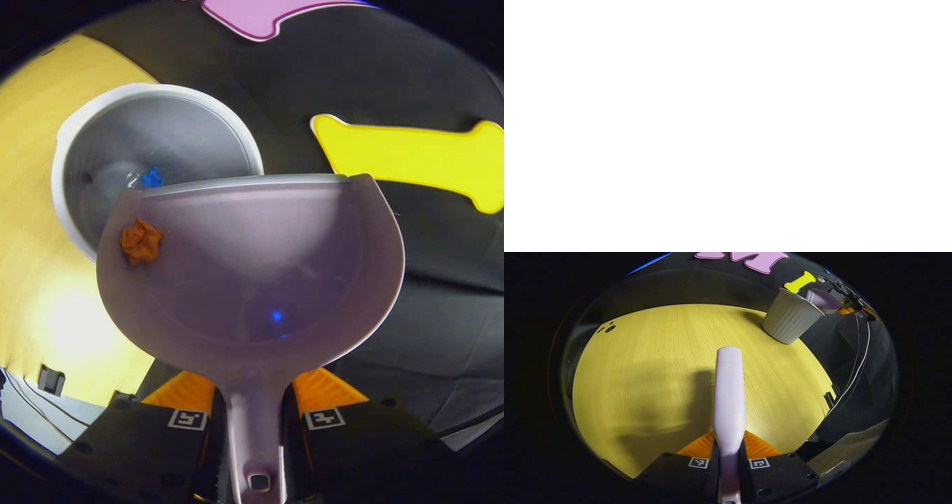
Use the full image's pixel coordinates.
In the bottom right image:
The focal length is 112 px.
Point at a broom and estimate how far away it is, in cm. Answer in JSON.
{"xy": [730, 391], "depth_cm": 11.8}
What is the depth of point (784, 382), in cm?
27.7
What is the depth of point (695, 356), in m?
0.23
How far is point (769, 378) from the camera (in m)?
0.27
